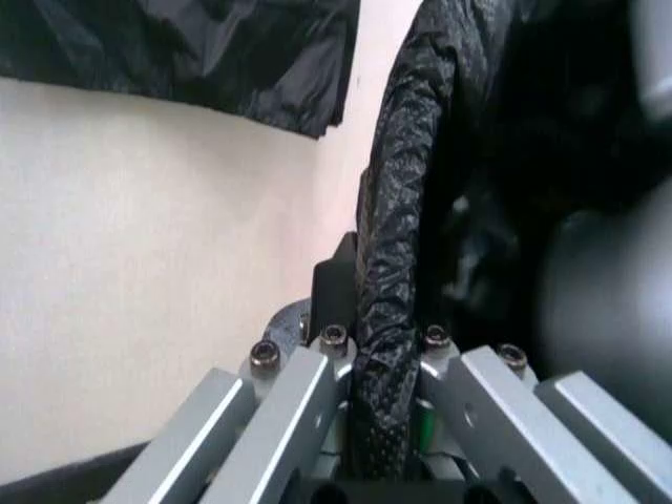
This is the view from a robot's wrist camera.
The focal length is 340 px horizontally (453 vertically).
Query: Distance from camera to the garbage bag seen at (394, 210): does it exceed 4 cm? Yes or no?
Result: Yes.
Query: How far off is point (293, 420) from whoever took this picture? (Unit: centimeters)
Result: 6.9
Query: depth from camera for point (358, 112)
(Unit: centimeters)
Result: 44.5
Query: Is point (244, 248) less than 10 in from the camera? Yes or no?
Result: No.
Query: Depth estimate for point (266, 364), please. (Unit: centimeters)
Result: 9.0
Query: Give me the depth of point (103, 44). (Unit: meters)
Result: 0.291
